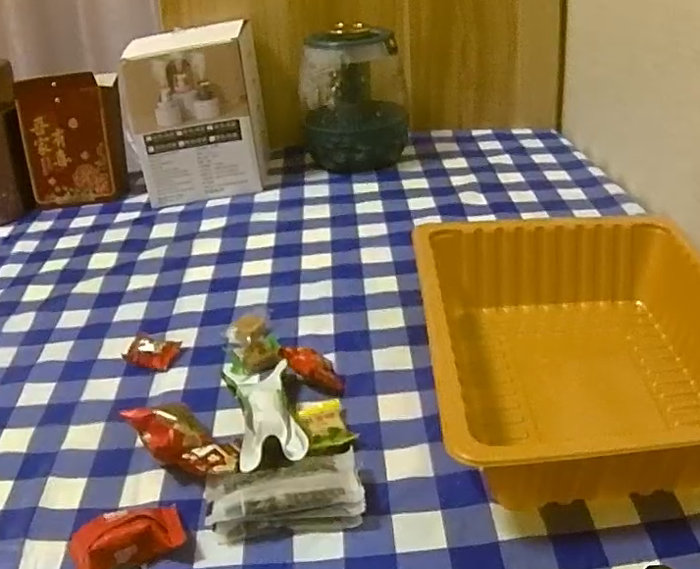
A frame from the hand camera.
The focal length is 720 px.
Given the spot at pixel (501,375) and the spot at pixel (299,57), the farther one from the lens is the spot at pixel (299,57).
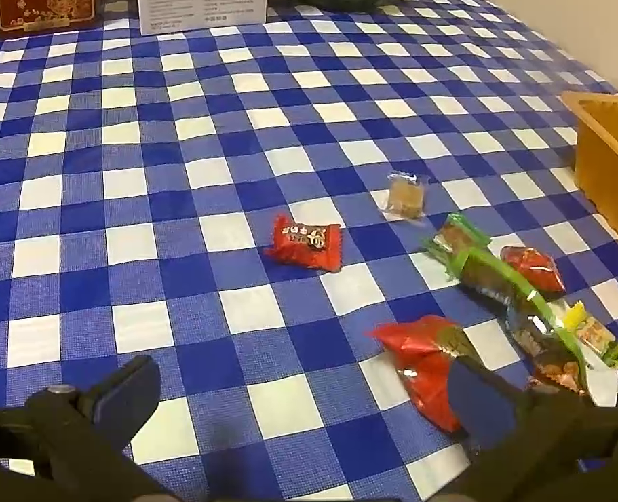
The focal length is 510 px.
Given the spot at pixel (181,61) and the spot at pixel (199,456), the farther one from the lens is the spot at pixel (181,61).
